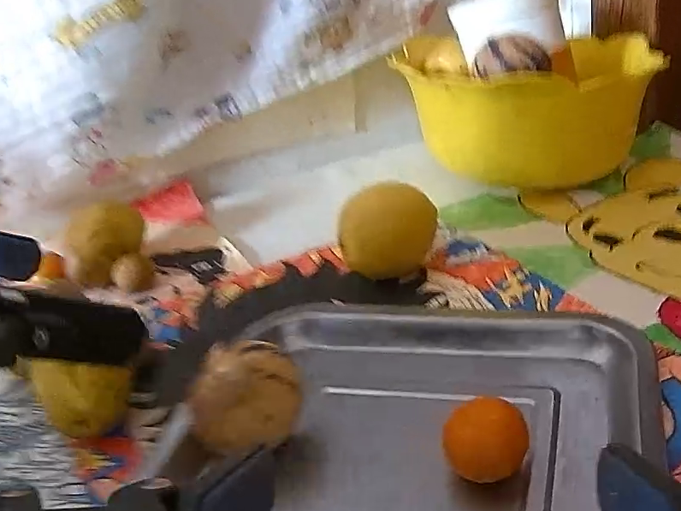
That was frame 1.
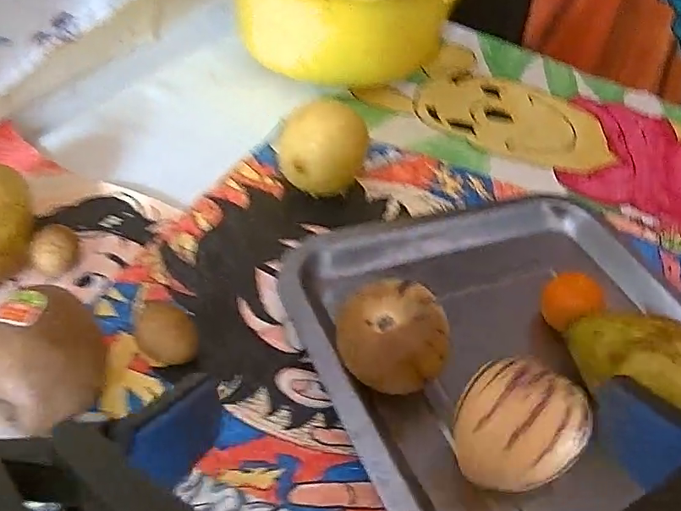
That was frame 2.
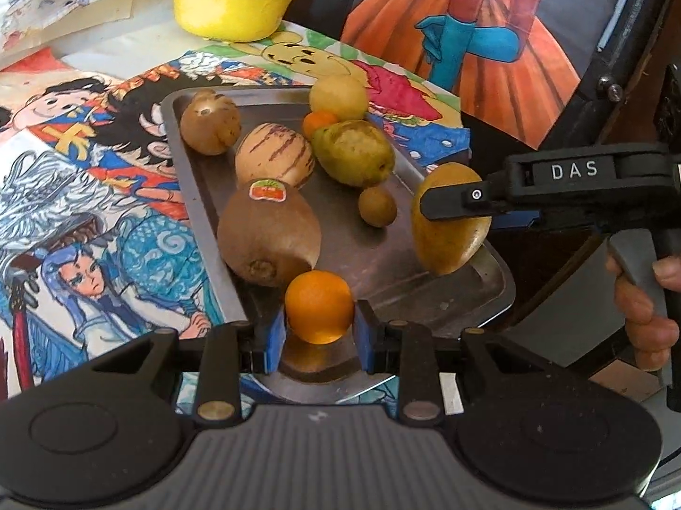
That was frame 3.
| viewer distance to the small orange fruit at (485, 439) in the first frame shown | 22.8 centimetres |
